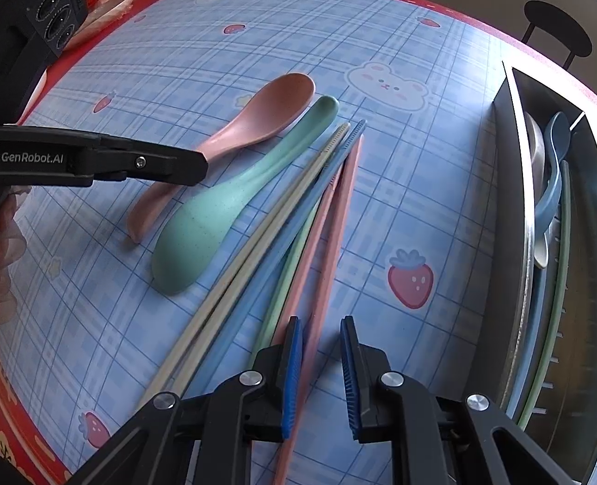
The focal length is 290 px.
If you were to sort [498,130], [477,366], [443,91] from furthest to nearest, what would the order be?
[443,91] > [498,130] > [477,366]

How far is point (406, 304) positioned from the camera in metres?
0.13

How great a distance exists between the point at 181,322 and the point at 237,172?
92 mm

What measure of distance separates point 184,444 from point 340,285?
0.10 m

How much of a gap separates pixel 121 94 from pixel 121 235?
0.567ft

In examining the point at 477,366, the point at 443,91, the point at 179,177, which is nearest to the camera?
the point at 477,366

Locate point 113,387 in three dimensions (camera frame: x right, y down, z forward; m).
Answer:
(-0.110, 0.082, 0.124)

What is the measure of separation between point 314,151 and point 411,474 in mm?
163

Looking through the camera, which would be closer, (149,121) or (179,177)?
(179,177)

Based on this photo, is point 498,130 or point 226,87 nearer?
point 498,130

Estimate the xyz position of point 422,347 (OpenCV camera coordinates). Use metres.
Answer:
(0.060, 0.051, 0.122)

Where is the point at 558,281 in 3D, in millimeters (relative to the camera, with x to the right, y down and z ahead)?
(160, 23, 120)

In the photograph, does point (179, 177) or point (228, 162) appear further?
point (228, 162)

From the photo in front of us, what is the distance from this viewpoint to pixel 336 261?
0.14m

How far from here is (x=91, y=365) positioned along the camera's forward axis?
0.13 metres

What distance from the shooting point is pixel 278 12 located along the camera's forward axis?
25.6 cm

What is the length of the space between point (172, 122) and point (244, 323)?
162mm

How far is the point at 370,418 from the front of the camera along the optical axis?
6.6 centimetres

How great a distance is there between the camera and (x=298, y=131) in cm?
16.3

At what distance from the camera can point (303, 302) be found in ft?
0.44

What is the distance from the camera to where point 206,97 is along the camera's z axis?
198 mm

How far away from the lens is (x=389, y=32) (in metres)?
0.23

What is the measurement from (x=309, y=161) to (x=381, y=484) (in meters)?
0.18
